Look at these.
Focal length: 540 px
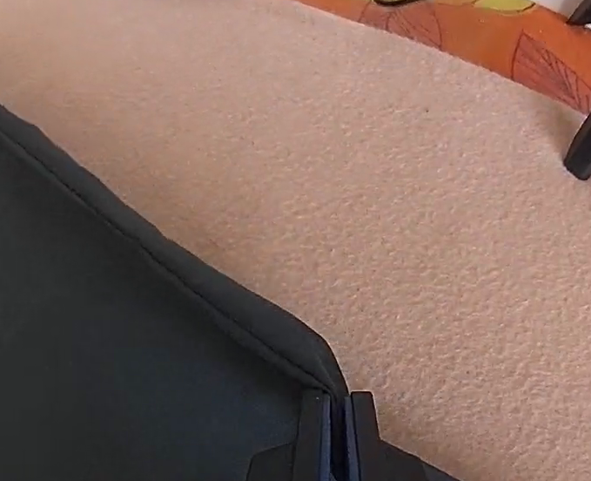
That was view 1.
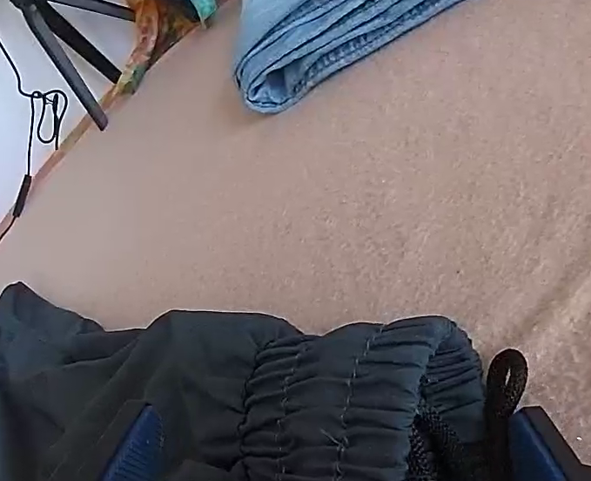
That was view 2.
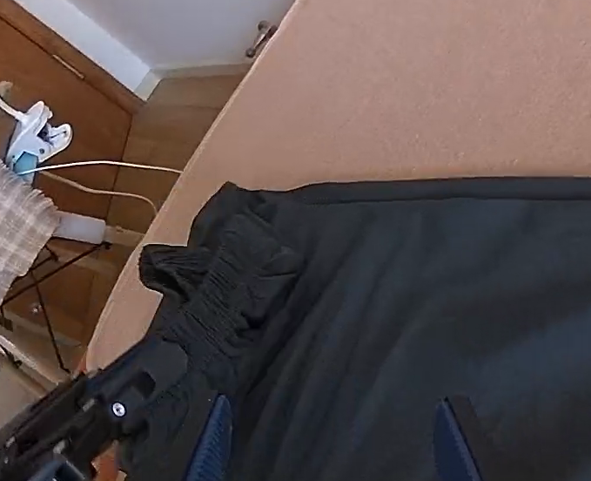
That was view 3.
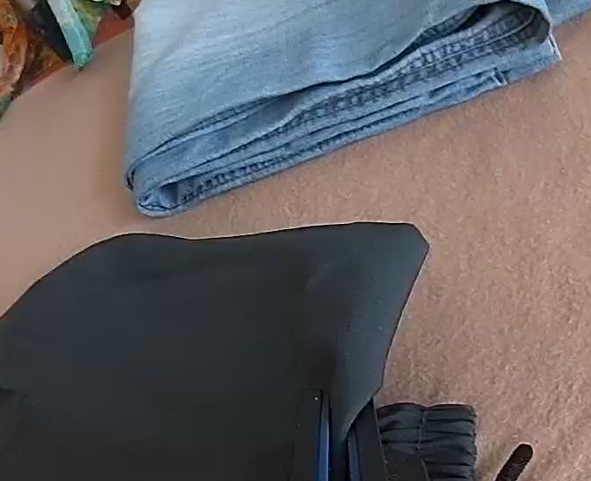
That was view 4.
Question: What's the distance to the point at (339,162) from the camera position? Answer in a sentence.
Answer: The range from the camera to the point at (339,162) is 25.2 cm.

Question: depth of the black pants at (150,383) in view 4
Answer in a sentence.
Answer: From the lens, the black pants at (150,383) in view 4 is about 17.2 cm away.

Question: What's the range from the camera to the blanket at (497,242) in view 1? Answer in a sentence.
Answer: Seen from the camera, the blanket at (497,242) in view 1 lies at a depth of 17.4 cm.

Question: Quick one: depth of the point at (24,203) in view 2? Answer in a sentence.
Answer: The point at (24,203) in view 2 is at a depth of 68.8 cm.

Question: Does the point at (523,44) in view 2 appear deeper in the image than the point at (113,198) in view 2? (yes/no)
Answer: No

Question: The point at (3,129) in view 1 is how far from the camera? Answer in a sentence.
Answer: The z-distance from the camera to the point at (3,129) in view 1 is 19.7 cm.

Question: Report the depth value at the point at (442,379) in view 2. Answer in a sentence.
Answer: The distance between the lens and the point at (442,379) in view 2 is 11.5 cm.

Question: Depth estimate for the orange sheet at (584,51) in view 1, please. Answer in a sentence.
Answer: From the lens, the orange sheet at (584,51) in view 1 is about 23.2 cm away.

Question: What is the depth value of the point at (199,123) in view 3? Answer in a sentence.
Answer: The scene depth at the point at (199,123) in view 3 is 134.2 cm.

